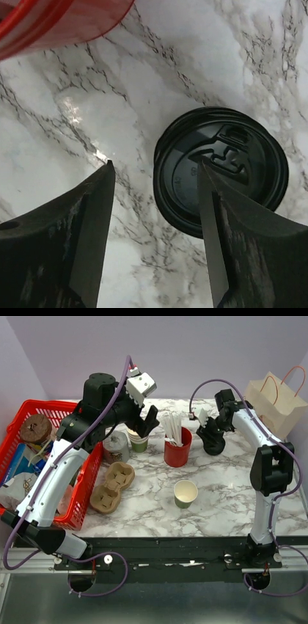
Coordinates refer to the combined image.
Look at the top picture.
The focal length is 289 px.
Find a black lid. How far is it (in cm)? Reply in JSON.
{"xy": [237, 168], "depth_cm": 20.7}
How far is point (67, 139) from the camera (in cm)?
23.1
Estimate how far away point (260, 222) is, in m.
0.075
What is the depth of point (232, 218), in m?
0.080
